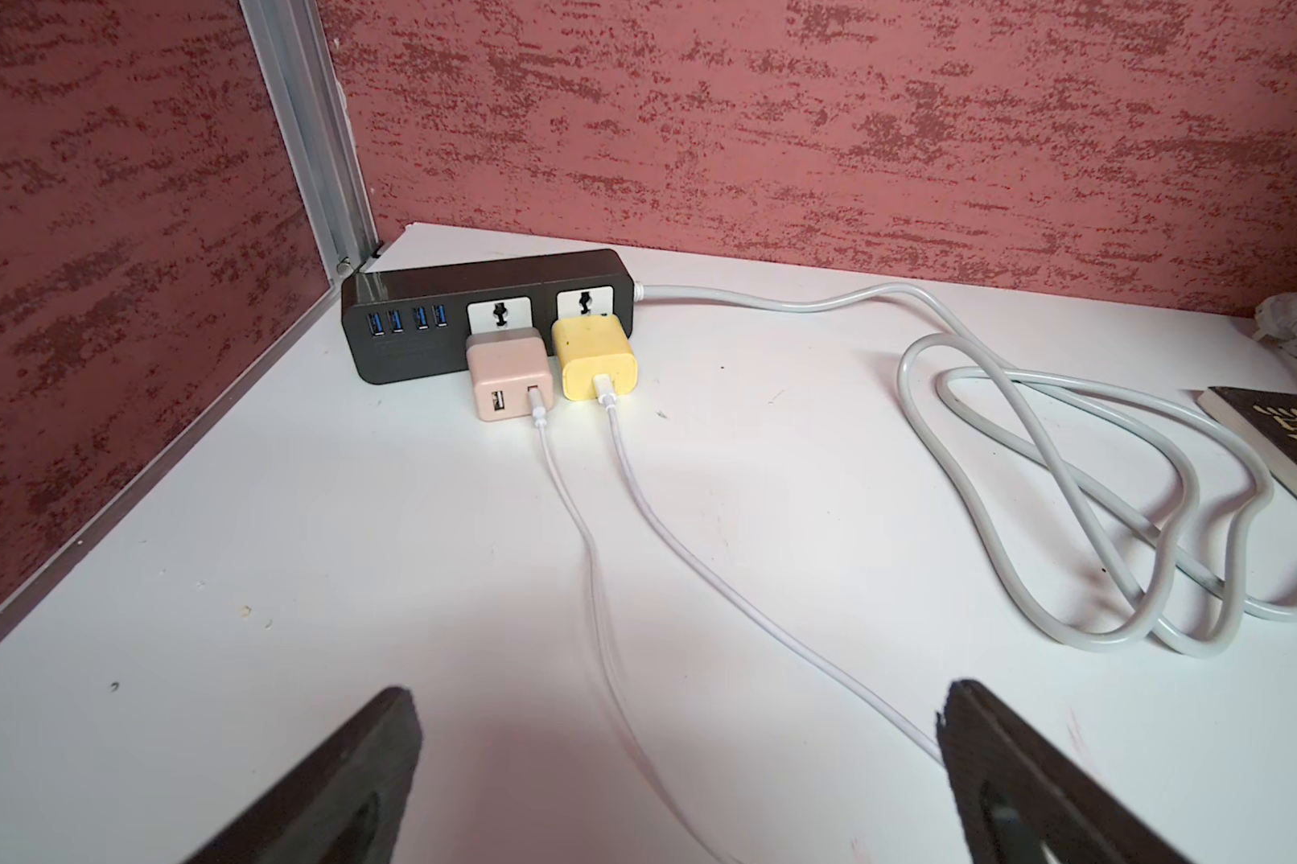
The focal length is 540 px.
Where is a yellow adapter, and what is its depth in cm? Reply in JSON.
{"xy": [591, 343], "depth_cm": 30.7}
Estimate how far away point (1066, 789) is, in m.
0.07
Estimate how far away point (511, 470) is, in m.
0.27
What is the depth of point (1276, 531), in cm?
28.6
